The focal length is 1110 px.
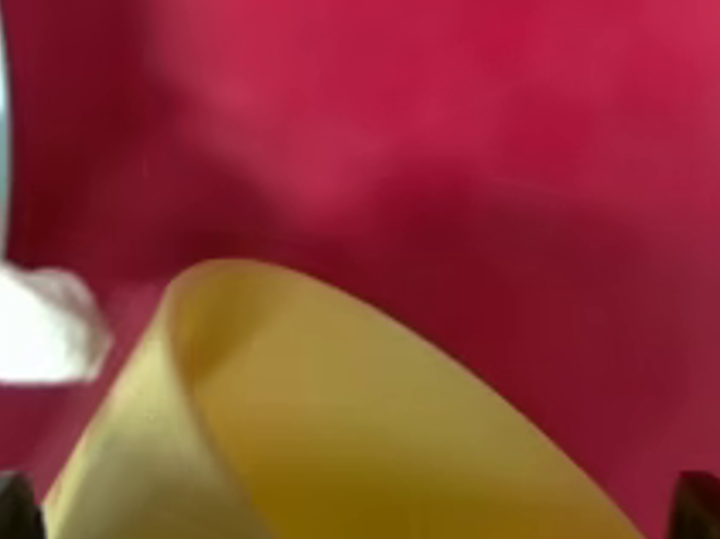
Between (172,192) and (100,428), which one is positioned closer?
(100,428)

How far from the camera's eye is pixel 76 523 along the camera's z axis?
0.342 feet

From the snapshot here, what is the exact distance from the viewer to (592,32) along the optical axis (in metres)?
0.150

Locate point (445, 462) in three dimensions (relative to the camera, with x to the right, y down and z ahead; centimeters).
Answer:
(1.1, 2.4, 14.4)

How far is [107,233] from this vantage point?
156 mm

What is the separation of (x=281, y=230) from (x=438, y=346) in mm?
27

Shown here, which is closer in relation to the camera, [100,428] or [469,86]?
[100,428]

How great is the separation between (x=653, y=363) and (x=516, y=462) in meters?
0.026

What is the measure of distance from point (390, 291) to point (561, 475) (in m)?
0.033

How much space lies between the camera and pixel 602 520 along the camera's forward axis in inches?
5.73

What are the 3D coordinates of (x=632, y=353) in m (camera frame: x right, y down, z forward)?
(0.038, 0.011, 0.158)

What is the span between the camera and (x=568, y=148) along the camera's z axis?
0.502ft

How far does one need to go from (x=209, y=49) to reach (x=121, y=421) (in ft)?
0.208

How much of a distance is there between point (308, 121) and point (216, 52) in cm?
1.6

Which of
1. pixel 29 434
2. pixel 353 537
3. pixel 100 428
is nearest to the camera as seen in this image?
pixel 100 428

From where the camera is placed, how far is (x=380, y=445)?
14.2 cm

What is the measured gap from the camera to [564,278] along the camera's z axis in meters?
0.156

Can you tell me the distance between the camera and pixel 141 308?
15.8cm

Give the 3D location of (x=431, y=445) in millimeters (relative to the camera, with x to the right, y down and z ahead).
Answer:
(9, 22, 144)

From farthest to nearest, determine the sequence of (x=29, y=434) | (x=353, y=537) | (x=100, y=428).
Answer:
(x=29, y=434) → (x=353, y=537) → (x=100, y=428)

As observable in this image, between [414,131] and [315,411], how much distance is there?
41 mm

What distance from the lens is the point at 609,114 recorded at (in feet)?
0.500
